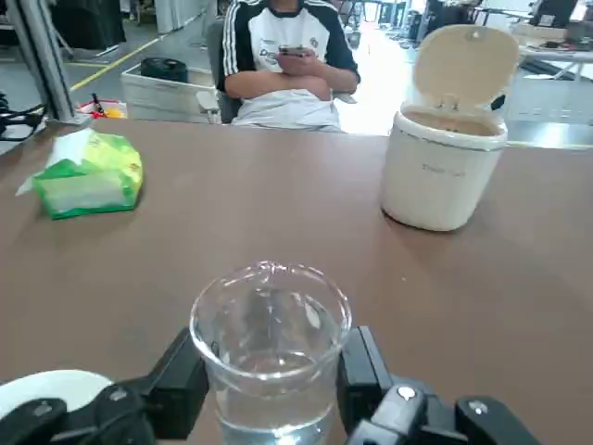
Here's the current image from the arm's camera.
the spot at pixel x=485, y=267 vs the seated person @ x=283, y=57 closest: The spot at pixel x=485, y=267.
